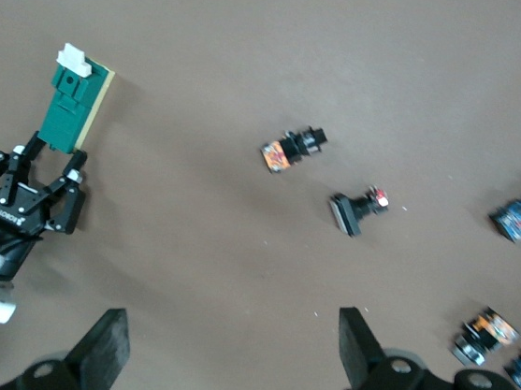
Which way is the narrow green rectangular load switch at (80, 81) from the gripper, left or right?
From what I can see, left.

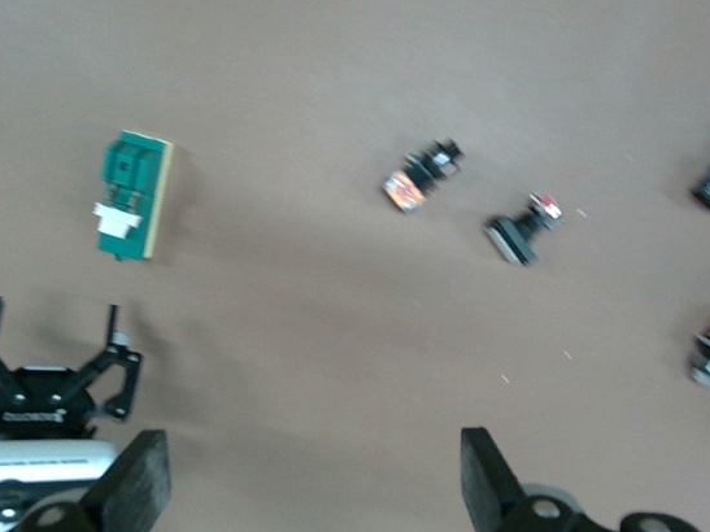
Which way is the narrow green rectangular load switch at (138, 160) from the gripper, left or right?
From what I can see, left.

